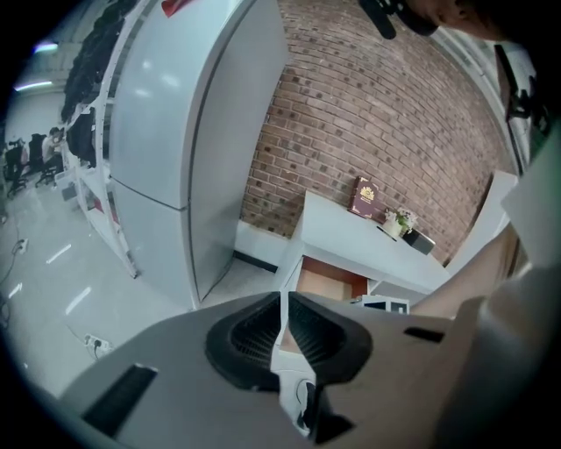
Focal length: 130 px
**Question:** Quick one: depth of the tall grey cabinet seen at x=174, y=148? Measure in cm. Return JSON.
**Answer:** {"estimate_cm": 24.1}

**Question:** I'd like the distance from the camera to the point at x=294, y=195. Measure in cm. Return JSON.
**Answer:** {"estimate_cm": 85.8}

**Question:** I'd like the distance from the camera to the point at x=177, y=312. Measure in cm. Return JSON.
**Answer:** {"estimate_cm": 56.7}

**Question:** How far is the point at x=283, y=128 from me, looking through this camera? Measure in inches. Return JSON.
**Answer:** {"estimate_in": 27.0}

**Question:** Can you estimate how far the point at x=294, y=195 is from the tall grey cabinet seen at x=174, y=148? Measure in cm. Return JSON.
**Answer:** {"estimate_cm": 70.8}

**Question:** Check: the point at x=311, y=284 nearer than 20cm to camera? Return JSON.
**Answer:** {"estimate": false}

